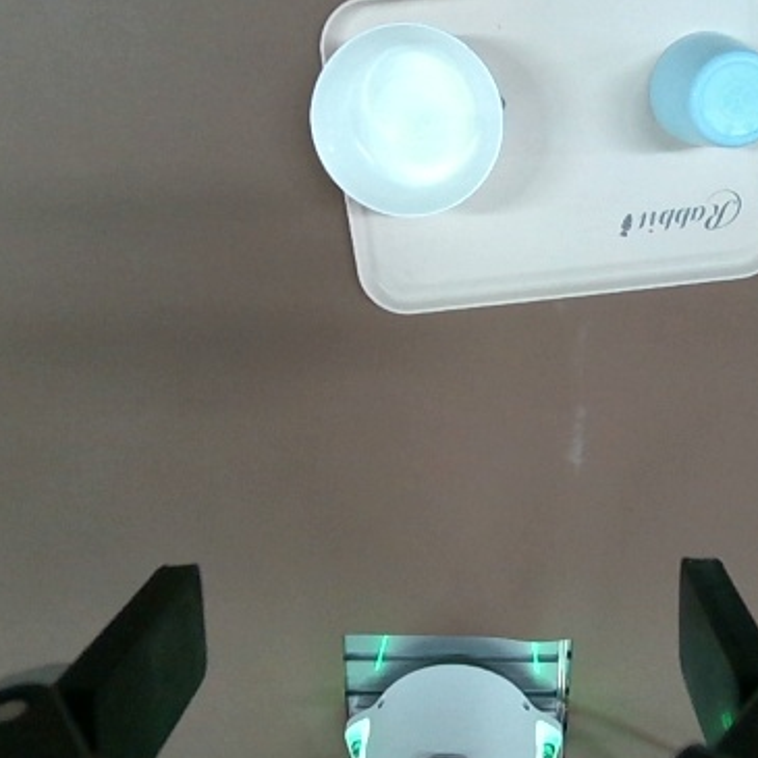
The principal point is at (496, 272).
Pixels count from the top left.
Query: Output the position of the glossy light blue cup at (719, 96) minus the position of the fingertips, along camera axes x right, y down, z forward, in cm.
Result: (14.0, -16.5, 30.2)
